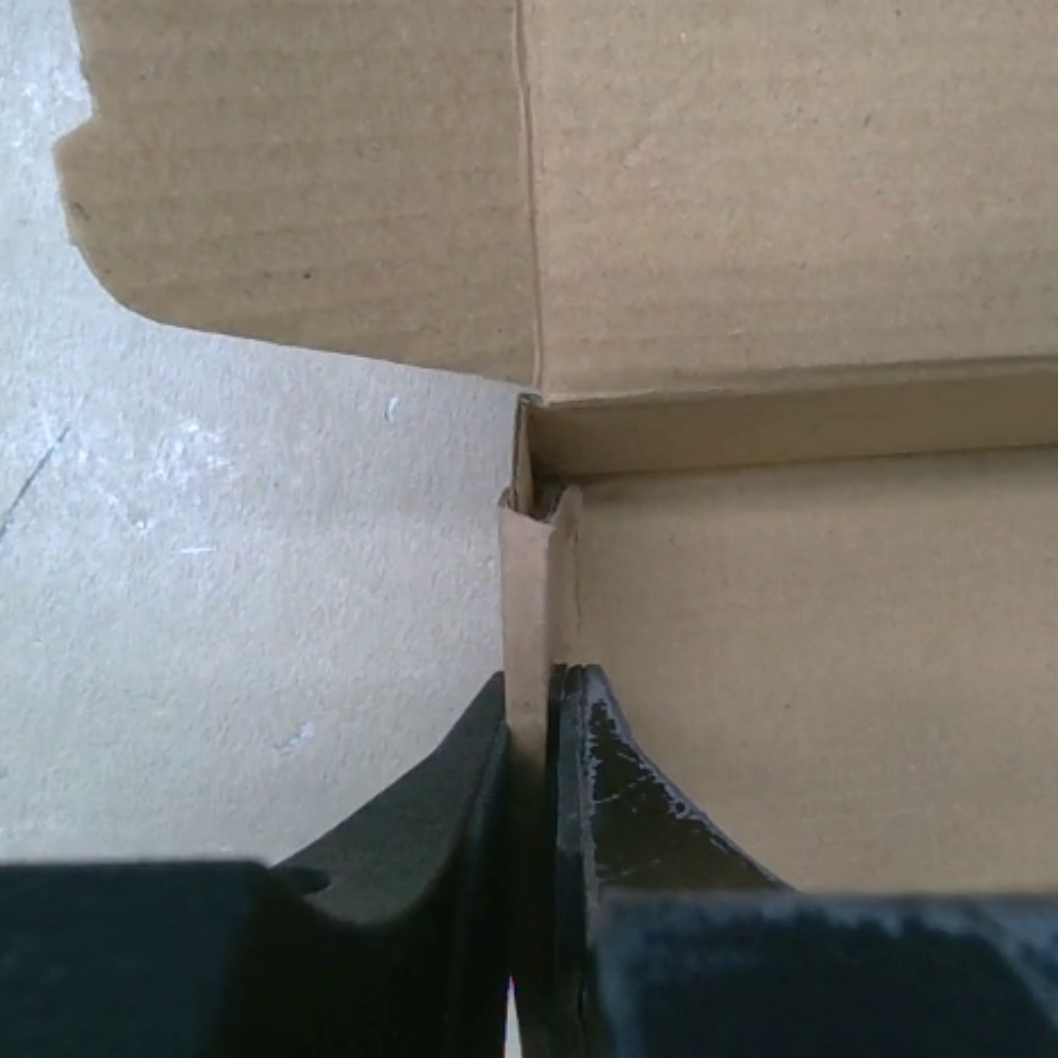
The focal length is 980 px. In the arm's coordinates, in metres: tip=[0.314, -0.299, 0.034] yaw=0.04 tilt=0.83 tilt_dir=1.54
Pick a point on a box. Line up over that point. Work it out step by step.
Box: pixel (1002, 283)
Where the gripper would land: (548, 661)
Gap right in the image ≈ 0.049 m
Gap up in the image ≈ 0.052 m
Image right, in the arm's axes = (cos(yaw), sin(yaw)) = (cos(0.04), sin(0.04)) = (0.999, 0.040)
Image up, in the arm's axes = (-sin(yaw), cos(yaw)) = (-0.040, 0.999)
Move = gap right · image right + gap up · image up = 0.049 · (0.999, 0.040) + 0.052 · (-0.040, 0.999) = (0.047, 0.054) m
New position = tip + move = (0.314, -0.299) + (0.047, 0.054) = (0.361, -0.245) m
Length of the move = √(0.047² + 0.054²) = 0.072 m
Already lined up (within 0.02 m)? 0.072 ≥ 0.02, so no
